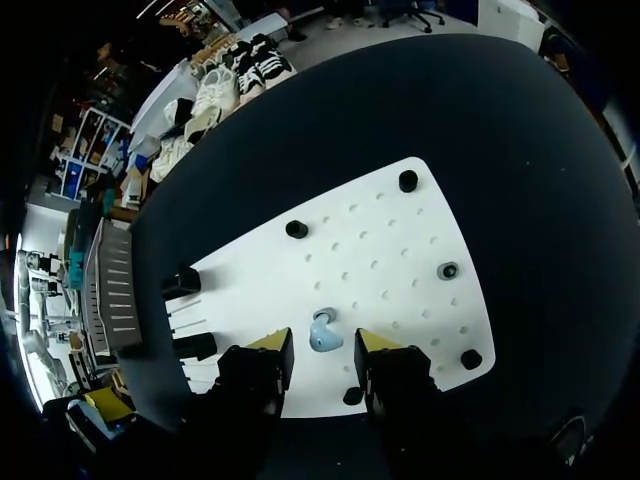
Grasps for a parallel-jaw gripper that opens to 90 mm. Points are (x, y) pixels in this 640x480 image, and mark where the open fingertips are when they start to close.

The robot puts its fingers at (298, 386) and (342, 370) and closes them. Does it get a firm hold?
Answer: No

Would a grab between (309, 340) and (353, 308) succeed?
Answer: Yes

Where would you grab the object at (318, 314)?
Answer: [[330, 362], [334, 284]]

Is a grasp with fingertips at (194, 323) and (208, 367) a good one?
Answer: Yes

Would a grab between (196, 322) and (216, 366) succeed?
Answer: Yes

